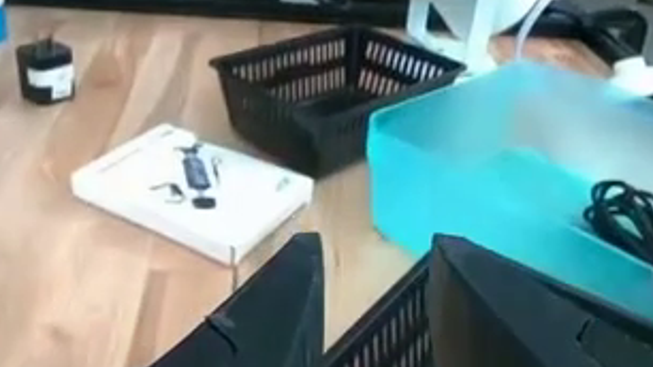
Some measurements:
The camera sees point (628, 231) at a depth of 40.4cm.
From where the picture was taken, point (517, 240) is about 34.4cm away.
The direct distance between point (517, 240) and point (97, 169) works out to 24.7cm.
Point (468, 92) and point (180, 301) sit about 22.6cm from each other.
The estimated distance from point (361, 48) to point (628, 231) is 26.1cm.
For point (180, 301) versus point (468, 92), the deeper object is point (468, 92).
Of point (361, 48) and point (218, 263), the more remote from the camera is point (361, 48).
